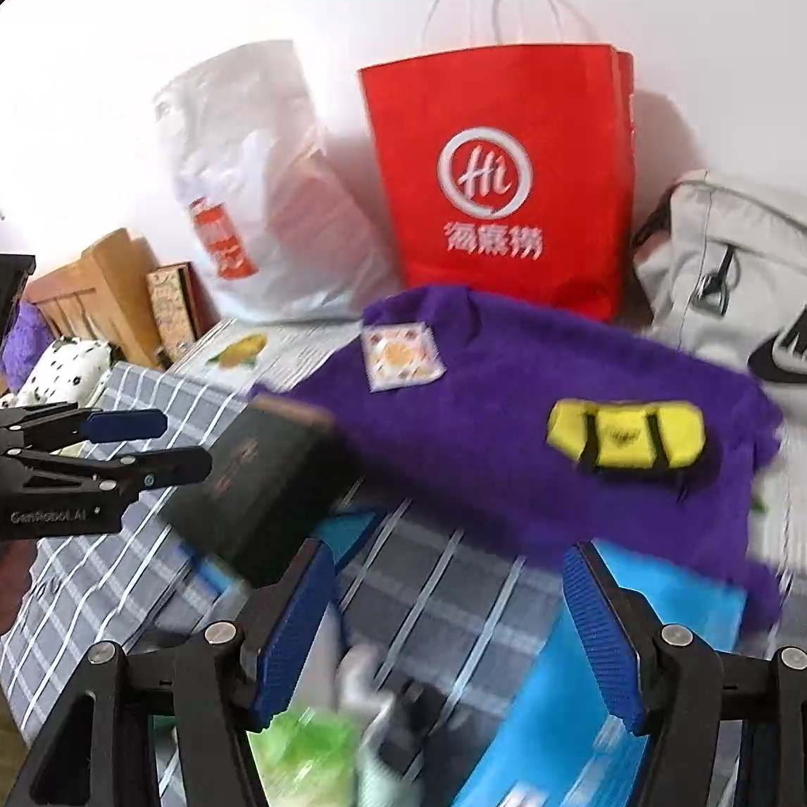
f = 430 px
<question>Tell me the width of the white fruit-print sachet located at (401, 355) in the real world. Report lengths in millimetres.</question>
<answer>67 millimetres</answer>
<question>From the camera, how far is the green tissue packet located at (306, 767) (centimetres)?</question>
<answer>14.1 centimetres</answer>
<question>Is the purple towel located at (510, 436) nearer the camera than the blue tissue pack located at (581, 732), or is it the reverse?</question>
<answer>the blue tissue pack</answer>
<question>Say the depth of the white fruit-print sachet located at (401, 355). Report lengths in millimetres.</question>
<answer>378 millimetres</answer>
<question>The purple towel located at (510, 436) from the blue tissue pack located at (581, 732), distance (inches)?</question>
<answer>8.5 inches</answer>
